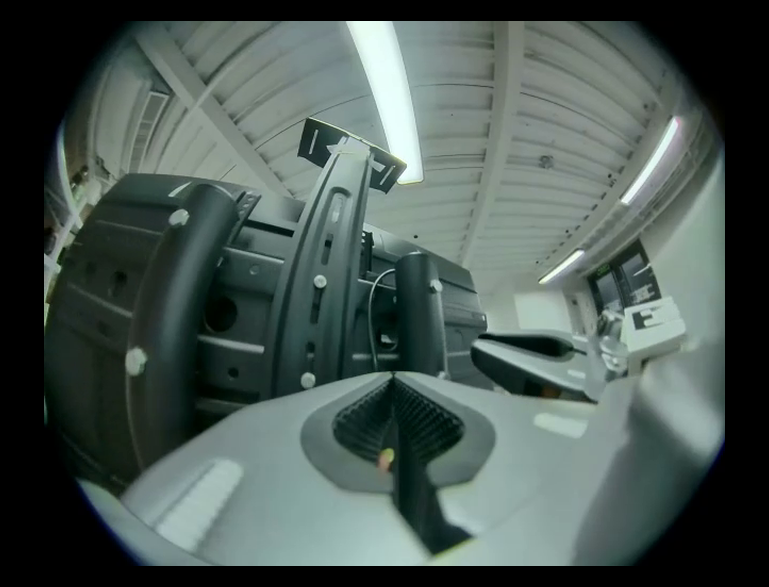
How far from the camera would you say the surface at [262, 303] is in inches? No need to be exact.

4

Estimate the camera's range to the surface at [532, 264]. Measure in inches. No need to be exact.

94

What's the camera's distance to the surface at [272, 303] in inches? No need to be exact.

5

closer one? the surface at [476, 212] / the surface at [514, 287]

surface at [476, 212]

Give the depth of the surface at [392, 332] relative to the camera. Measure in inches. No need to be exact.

7

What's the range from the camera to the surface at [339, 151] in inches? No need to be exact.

8

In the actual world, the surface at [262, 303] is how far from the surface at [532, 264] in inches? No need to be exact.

144

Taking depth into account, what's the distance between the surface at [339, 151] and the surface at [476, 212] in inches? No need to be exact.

67

